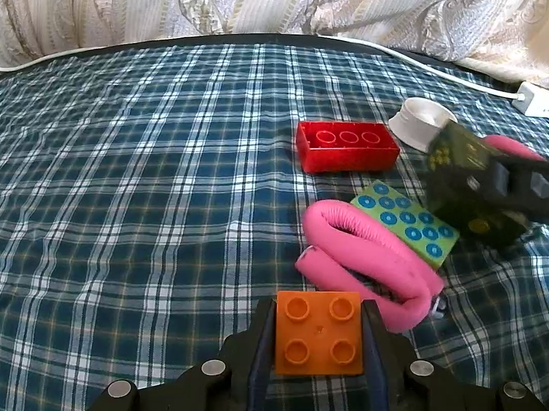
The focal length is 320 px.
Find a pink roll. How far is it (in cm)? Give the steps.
Pixel: (365, 257)
Edges: (302, 225), (431, 307)
Size in pixels = sqrt((431 - 302)^2 + (307 - 225)^2) = 153 px
Real size ≈ 7.5 cm
Distance from the camera = focal length * real size / size in pixels = 320 * 7.5 / 153 = 15.7 cm
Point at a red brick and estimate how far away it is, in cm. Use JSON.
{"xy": [344, 144], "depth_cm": 20.1}
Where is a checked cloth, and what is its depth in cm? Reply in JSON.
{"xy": [83, 210], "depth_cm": 15.8}
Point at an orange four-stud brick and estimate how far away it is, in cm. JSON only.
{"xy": [318, 333], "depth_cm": 10.6}
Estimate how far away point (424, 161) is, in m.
0.237
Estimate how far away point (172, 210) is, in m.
0.169
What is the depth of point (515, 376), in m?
0.132
